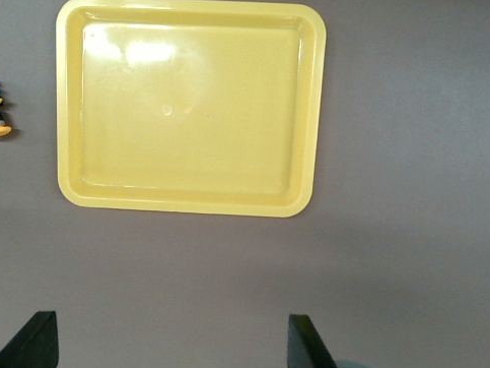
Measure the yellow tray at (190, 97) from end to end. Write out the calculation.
Real size ≈ 33.3 cm
Edges: (58, 101), (317, 111)
Size in pixels = √((317 - 58)² + (111 - 101)²) = 259 px
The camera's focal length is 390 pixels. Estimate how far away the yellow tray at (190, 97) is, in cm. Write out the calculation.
Depth = focal length × real size / size in pixels = 390 × 33.3 / 259 = 50.1 cm
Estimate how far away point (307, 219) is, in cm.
54.3
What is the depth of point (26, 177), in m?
0.549
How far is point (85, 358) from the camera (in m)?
0.589
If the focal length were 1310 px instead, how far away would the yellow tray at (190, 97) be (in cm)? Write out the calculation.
Depth = focal length × real size / size in pixels = 1310 × 33.3 / 259 = 168.4 cm
